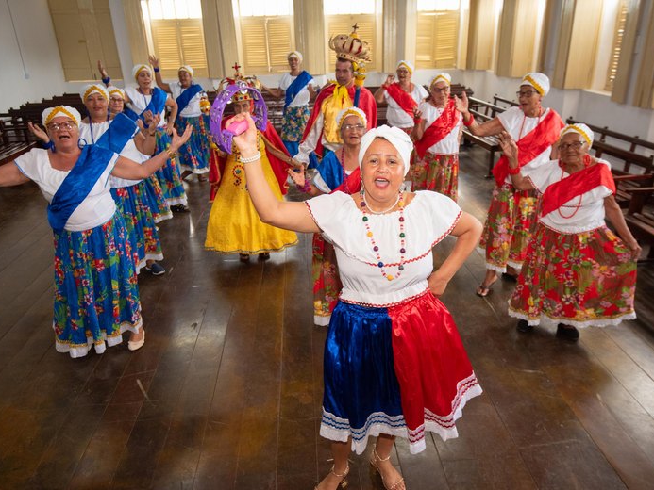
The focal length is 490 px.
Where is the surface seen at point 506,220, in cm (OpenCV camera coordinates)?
(139, -19, 388)

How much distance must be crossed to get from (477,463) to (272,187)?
2821mm

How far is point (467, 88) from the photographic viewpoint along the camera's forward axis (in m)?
10.2

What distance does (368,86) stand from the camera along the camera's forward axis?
11169mm

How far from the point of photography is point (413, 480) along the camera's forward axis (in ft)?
7.65

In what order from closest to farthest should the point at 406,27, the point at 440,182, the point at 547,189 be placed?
1. the point at 547,189
2. the point at 440,182
3. the point at 406,27

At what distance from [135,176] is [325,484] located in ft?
6.77

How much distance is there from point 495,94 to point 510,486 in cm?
913

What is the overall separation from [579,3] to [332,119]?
4643mm

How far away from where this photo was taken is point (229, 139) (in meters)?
1.83

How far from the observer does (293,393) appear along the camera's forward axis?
9.50 ft

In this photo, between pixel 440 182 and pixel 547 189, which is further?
pixel 440 182

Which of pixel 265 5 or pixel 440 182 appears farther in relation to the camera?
pixel 265 5

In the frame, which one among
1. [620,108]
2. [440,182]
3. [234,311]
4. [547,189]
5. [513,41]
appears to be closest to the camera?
[547,189]

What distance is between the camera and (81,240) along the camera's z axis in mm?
2955

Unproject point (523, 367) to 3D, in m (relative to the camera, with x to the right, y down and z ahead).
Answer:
(1.21, 0.76, 3.08)

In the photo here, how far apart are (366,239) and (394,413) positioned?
0.76 m

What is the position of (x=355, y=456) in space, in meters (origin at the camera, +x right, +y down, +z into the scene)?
(0.14, 1.06, 2.47)

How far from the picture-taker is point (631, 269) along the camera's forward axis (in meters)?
3.05

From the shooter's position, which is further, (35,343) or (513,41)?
(513,41)

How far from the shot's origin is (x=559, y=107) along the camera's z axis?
24.0 ft

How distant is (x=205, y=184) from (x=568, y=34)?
5.48 meters

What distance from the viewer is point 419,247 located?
1820mm
